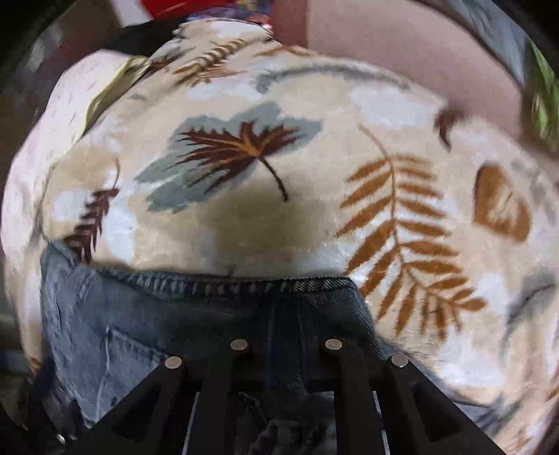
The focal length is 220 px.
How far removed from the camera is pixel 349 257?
0.444 feet

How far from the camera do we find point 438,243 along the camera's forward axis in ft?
0.45

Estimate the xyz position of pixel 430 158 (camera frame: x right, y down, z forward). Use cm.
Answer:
(14.5, -8.6, 16.2)

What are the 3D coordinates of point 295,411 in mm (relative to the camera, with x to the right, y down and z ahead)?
(6, 88, 90)

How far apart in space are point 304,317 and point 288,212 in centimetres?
6.9

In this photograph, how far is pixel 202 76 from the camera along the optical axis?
22.3 cm

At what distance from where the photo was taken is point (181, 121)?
18.5 centimetres

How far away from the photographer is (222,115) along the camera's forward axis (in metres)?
0.18

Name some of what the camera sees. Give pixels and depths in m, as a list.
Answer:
- pants (122, 315): 0.111 m
- blanket (279, 157): 0.158 m

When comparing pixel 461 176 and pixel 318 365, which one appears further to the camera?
pixel 461 176

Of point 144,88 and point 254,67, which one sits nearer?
point 144,88

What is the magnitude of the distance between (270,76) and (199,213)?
0.20m

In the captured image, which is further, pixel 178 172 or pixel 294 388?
pixel 178 172

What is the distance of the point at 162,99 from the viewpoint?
0.653 ft

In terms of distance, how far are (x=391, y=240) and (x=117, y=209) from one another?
0.22 meters

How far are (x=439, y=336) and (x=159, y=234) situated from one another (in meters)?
0.21

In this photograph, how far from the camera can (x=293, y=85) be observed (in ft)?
0.64

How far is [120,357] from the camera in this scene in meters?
0.10
